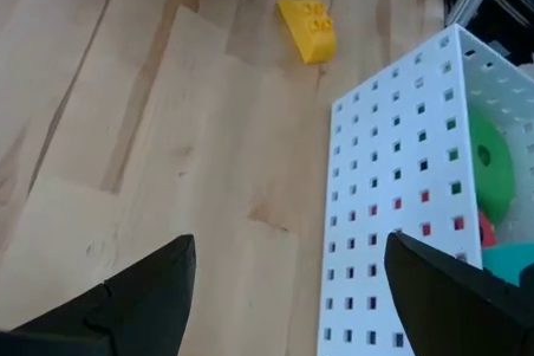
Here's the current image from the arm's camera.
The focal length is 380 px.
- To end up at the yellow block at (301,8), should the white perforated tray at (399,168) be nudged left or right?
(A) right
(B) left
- B
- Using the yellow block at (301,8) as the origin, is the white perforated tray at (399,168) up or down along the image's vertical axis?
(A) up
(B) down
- B
